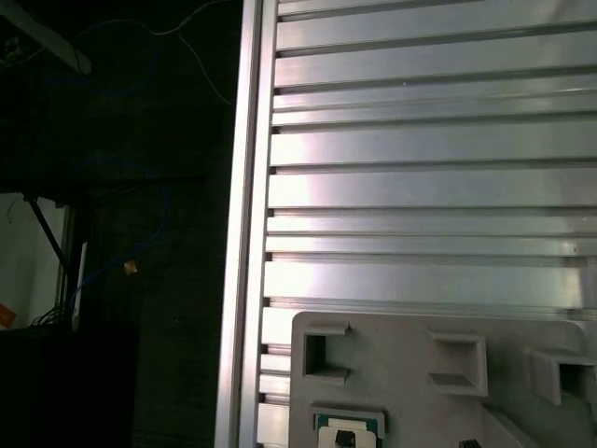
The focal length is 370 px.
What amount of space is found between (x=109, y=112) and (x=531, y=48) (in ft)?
4.158

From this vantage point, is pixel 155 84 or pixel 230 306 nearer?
pixel 230 306

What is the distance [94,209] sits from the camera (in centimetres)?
121.2

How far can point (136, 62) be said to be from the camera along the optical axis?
1.246 metres

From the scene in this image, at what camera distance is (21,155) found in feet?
4.085

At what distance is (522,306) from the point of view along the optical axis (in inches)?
11.60

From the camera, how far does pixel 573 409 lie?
28.0 centimetres

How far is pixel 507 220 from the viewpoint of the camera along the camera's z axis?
301 mm

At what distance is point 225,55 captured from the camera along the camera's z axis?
1.223 metres

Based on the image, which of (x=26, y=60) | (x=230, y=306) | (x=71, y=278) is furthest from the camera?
(x=26, y=60)

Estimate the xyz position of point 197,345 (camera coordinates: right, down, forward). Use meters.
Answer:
(-0.313, 0.361, 1.132)

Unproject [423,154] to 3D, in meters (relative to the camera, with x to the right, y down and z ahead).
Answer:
(0.106, -0.062, 0.311)

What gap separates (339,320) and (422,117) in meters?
0.185

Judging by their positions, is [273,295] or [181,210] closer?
[273,295]

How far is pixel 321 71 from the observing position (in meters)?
0.324

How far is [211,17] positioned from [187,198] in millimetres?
625

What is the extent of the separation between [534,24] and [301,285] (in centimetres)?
29.7

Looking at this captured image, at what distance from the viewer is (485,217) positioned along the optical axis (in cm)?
30.3

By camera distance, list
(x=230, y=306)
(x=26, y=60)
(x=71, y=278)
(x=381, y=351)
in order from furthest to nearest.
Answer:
1. (x=26, y=60)
2. (x=71, y=278)
3. (x=230, y=306)
4. (x=381, y=351)

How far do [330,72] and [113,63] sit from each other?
4.003 ft

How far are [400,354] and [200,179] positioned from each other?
1.009m

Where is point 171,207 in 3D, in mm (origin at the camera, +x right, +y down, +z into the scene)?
(-411, -66, 1185)

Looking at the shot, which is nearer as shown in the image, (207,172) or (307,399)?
(307,399)
